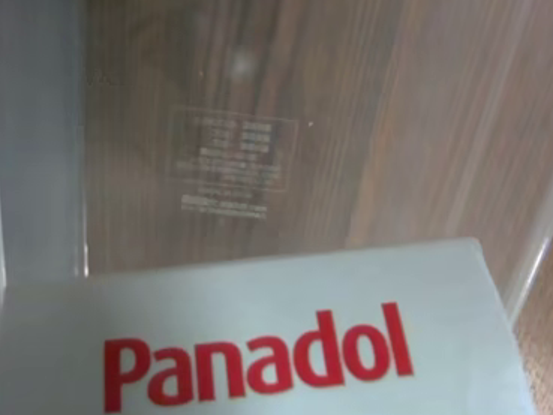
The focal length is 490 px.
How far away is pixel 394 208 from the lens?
8.19 inches

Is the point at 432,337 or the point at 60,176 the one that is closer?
the point at 432,337

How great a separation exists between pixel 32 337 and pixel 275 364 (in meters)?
0.031

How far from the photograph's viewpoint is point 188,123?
0.189 metres

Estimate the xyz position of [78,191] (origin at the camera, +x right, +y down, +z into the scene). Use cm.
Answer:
(-8.2, -0.7, 19.7)

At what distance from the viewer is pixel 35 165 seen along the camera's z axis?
19.2cm

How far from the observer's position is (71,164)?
19.2 centimetres

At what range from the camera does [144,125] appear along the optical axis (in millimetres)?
188

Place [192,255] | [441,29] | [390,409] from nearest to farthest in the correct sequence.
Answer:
[390,409], [441,29], [192,255]

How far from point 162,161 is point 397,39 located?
0.101m

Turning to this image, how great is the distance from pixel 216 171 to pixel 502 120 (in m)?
0.115

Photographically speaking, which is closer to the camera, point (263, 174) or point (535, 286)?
point (263, 174)

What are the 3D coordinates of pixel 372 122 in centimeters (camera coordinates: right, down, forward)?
(3.7, -3.3, 19.3)

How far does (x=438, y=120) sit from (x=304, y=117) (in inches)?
2.07

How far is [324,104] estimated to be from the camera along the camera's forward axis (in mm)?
189

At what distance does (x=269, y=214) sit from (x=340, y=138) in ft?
0.141

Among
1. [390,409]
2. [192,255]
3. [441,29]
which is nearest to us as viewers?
[390,409]

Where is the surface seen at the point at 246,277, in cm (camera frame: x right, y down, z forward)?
(-0.4, 1.0, 6.6)

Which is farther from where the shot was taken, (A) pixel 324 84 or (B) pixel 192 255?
(B) pixel 192 255

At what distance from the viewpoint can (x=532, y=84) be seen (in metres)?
0.192

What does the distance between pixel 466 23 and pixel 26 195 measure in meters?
0.184

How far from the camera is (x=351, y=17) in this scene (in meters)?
0.178

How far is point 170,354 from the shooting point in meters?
0.060
